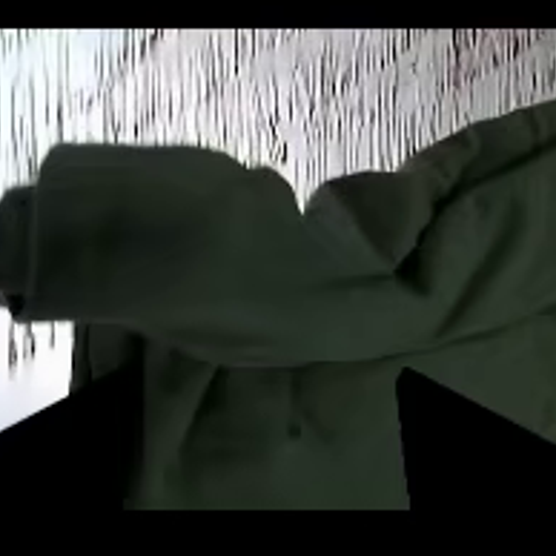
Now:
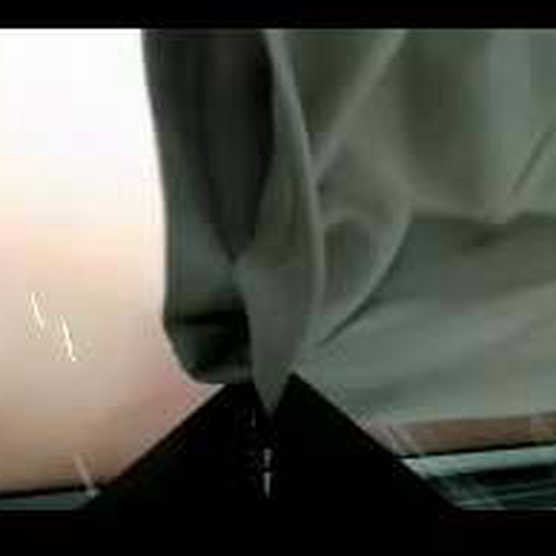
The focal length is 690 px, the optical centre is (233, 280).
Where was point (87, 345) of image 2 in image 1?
out of view
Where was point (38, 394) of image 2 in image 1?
out of view
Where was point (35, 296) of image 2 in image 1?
out of view
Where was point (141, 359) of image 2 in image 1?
out of view
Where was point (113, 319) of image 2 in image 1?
out of view
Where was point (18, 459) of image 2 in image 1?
out of view
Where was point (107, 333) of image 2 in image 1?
out of view
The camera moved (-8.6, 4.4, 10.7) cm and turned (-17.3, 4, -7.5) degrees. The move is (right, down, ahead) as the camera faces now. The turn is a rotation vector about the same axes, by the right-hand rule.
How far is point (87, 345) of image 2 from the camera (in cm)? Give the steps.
In image 1: out of view, so can't triangulate
Estimated depth ≈ 25.6 cm
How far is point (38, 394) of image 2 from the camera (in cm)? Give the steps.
In image 1: out of view, so can't triangulate
Estimated depth ≈ 25.7 cm
